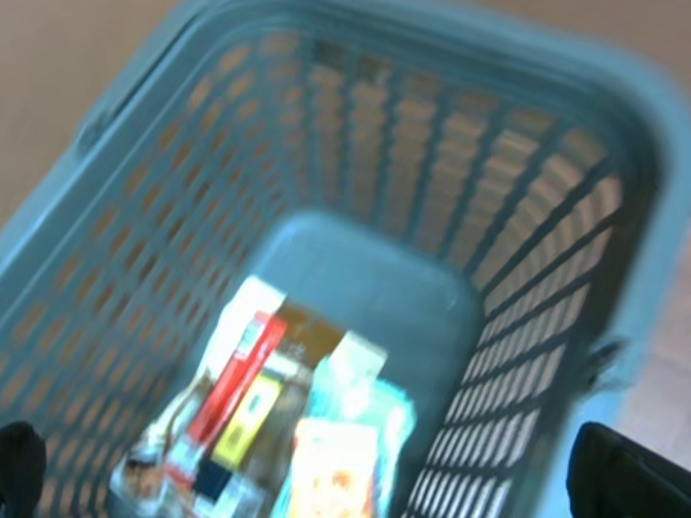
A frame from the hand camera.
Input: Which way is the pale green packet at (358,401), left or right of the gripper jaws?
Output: Easy: right.
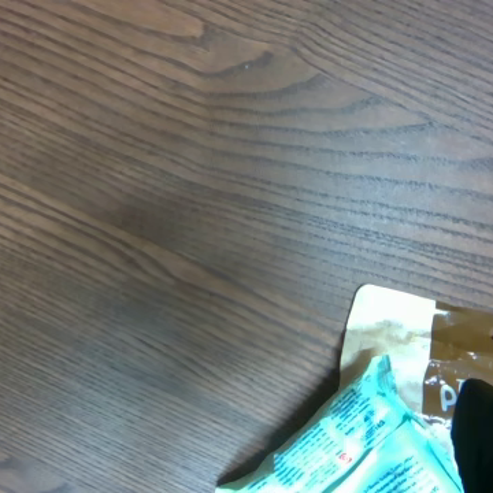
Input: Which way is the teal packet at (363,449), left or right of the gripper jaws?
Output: Easy: right.
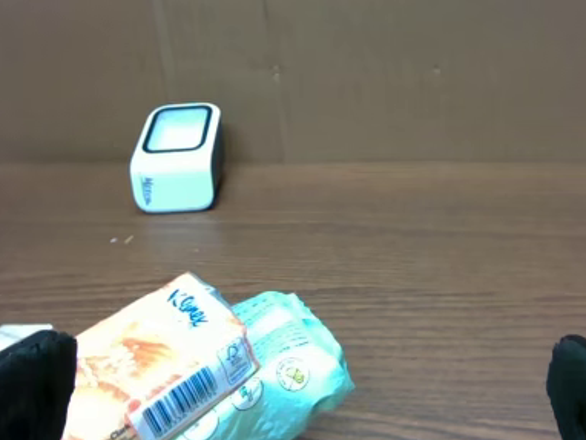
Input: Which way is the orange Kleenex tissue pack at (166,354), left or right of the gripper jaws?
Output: Easy: left.
